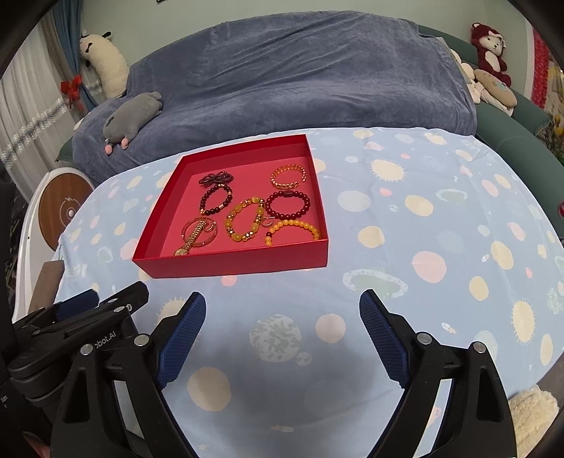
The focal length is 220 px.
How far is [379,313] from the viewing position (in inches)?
3.29

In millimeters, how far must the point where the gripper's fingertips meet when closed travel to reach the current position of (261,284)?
116

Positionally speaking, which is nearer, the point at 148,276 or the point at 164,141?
the point at 148,276

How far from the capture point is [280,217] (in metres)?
0.296

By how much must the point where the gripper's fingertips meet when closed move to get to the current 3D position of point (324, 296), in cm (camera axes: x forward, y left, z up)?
(9.2, -4.2, -2.6)

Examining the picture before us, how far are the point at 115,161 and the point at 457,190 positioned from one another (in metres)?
1.364

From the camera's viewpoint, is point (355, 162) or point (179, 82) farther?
point (179, 82)

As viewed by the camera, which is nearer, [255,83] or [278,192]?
[278,192]

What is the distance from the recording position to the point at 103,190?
0.492 meters

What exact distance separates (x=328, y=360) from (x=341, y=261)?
0.370 ft

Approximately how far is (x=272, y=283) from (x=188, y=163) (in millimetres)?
301

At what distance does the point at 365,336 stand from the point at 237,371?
0.424ft

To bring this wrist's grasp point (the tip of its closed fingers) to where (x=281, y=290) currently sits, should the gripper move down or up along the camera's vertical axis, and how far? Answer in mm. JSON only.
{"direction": "down", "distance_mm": 21}

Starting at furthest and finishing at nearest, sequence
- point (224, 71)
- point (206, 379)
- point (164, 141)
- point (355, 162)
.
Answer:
point (224, 71), point (164, 141), point (355, 162), point (206, 379)

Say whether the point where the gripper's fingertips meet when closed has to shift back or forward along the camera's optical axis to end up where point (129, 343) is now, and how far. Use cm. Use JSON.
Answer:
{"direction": "back", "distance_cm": 7.0}

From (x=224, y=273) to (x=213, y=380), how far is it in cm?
12.5

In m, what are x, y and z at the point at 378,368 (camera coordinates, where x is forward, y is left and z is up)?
(0.164, -0.090, -0.123)

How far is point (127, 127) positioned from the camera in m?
0.831

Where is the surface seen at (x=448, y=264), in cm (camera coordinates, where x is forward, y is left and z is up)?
(21.4, -20.6, -3.4)

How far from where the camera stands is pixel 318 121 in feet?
2.618

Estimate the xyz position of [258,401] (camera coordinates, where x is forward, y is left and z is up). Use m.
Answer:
(0.161, 0.023, -0.154)

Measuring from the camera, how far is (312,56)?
87.8 centimetres

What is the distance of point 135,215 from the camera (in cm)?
36.9

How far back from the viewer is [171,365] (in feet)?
0.204

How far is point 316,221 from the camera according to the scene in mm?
284

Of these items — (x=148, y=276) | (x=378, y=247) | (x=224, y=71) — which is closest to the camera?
(x=378, y=247)

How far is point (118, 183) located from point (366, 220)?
2.090ft
